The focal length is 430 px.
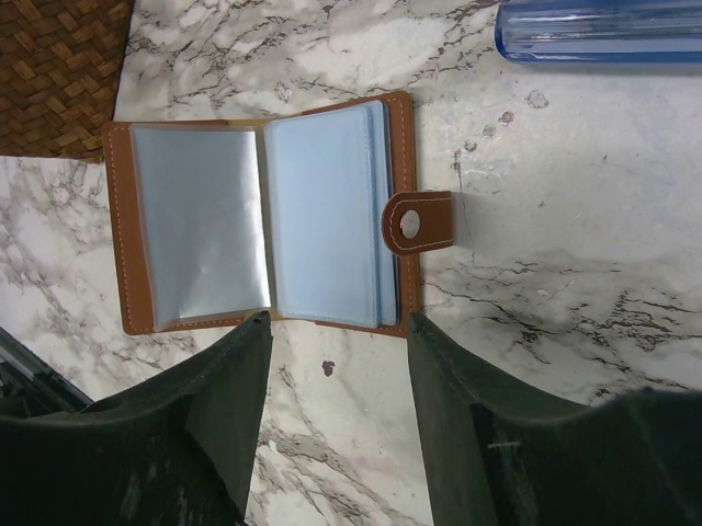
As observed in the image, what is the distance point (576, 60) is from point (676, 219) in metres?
0.058

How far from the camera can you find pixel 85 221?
14.18 inches

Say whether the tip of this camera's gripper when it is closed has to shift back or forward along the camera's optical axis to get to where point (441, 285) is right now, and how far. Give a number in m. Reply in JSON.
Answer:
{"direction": "forward", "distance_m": 0.031}

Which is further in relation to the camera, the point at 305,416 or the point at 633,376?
the point at 305,416

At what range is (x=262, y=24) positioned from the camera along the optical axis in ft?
0.704

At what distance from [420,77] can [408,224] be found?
0.066m

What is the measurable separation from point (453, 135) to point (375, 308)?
7.8 centimetres

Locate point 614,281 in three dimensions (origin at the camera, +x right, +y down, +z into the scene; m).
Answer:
(0.088, 0.005, 0.143)

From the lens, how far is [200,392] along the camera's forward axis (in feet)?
0.270

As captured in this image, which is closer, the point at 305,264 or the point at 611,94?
the point at 611,94

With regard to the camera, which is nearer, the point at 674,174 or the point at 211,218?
the point at 674,174

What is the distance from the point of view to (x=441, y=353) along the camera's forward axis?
10.3 centimetres

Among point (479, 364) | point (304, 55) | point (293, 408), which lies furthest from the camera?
point (293, 408)

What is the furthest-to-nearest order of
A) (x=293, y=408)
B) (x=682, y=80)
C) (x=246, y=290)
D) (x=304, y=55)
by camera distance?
1. (x=293, y=408)
2. (x=246, y=290)
3. (x=304, y=55)
4. (x=682, y=80)

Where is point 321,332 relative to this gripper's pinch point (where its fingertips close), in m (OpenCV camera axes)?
(-0.011, 0.015, 0.075)

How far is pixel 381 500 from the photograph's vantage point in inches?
8.60

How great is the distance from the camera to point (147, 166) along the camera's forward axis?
19.2 cm

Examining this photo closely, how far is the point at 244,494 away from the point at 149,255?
125 millimetres

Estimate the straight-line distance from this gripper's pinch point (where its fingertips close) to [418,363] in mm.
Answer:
37

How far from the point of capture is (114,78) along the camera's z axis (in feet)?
0.927

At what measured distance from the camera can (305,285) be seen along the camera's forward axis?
208 millimetres

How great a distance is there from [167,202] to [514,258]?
15.6 cm

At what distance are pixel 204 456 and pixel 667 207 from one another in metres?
0.146

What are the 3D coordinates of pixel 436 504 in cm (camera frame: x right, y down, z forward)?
(1.9, 5.6, 9.9)

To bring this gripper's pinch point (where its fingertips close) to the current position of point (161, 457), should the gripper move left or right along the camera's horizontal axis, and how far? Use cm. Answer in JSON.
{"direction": "left", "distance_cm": 2.4}

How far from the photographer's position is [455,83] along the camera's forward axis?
0.164m

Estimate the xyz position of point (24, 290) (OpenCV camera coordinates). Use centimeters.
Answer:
(-36.5, 2.8, 47.0)
